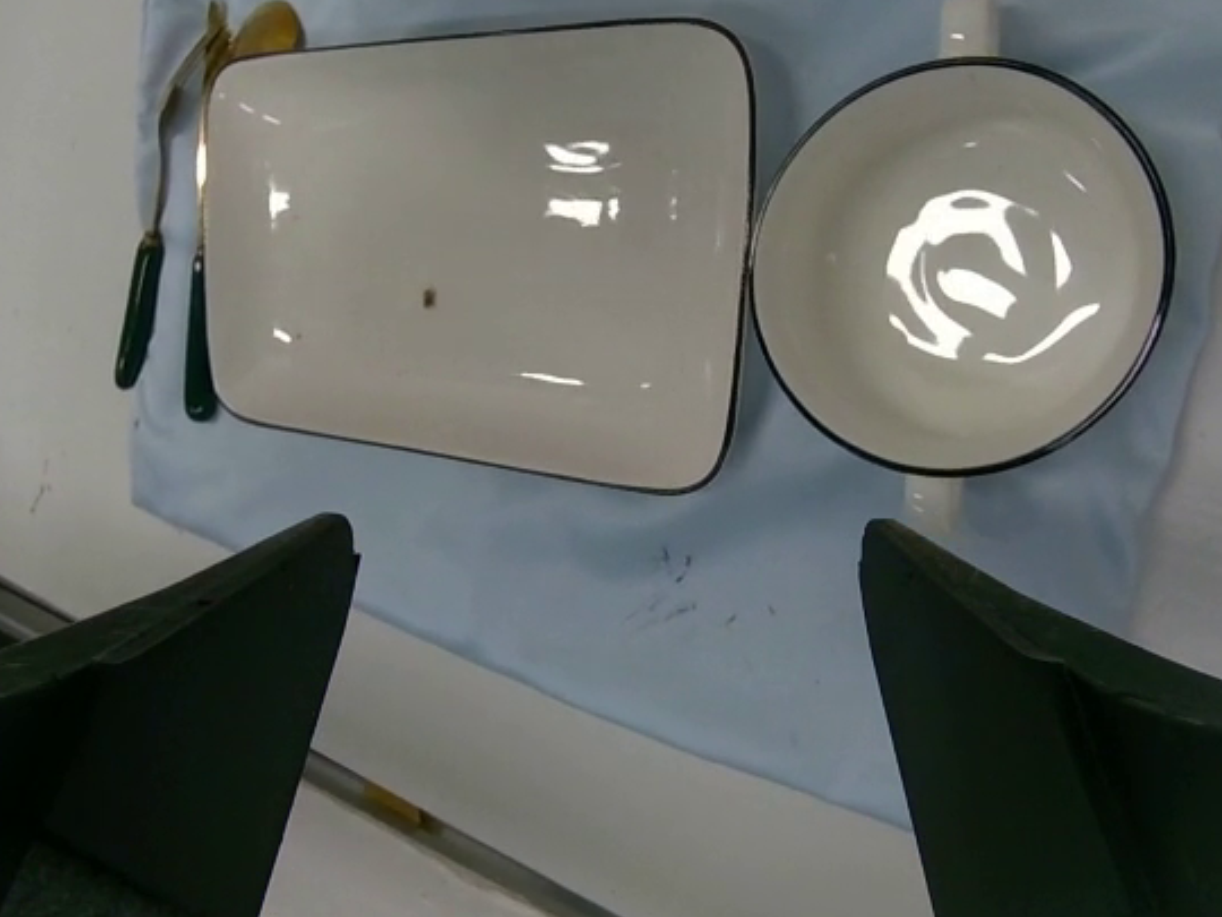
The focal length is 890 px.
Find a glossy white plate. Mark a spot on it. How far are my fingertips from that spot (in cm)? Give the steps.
Where the fingertips would meet: pixel (602, 536), depth ~ 14.9 cm
Glossy white plate: pixel (478, 236), depth ~ 34.1 cm
Ahead = object depth - fingertip depth = 34.1 - 14.9 = 19.2 cm
Right of the fingertips ~ -5.5 cm
Down from the fingertips ~ -9.0 cm
Distance = sqrt(ahead**2 + right**2 + down**2) = sqrt(19.2**2 + (-5.5)**2 + (-9.0)**2) = 21.9 cm
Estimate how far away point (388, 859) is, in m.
0.413
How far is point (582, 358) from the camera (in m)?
0.322
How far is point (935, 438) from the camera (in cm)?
25.4
